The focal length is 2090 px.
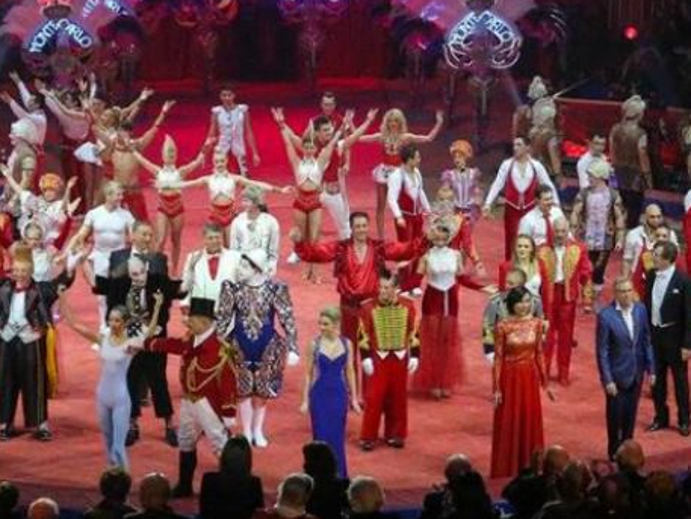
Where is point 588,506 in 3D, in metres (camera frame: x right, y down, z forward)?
(1.12, 1.14, 9.70)

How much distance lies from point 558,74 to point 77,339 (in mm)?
14455

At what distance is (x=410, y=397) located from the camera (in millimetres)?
15632

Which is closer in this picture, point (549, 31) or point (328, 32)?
point (549, 31)

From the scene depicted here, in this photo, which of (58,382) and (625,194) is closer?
(58,382)

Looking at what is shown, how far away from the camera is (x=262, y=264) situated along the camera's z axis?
48.3 feet

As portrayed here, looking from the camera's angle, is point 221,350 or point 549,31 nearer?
point 221,350

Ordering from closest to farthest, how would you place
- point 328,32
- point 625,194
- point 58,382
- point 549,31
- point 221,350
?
point 221,350, point 58,382, point 625,194, point 549,31, point 328,32

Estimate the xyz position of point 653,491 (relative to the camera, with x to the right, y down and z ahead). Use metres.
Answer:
(1.44, 1.08, 9.87)

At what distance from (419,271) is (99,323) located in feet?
12.0

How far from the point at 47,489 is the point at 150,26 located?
16.8 meters

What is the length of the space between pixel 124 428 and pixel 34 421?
146 centimetres

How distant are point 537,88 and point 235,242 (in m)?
8.16

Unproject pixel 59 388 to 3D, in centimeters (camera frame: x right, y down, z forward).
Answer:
(-218, 98, 1587)

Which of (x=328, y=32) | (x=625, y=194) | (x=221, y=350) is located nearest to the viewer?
(x=221, y=350)

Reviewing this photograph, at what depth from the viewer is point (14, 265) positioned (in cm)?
1382

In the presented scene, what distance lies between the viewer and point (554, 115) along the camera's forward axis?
70.8ft

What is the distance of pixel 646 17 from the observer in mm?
30522

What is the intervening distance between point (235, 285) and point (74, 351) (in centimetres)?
346

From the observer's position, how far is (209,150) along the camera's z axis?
2312cm

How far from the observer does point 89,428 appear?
14.9 meters

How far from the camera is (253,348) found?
13.9m

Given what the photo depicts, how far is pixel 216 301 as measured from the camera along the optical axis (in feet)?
46.2
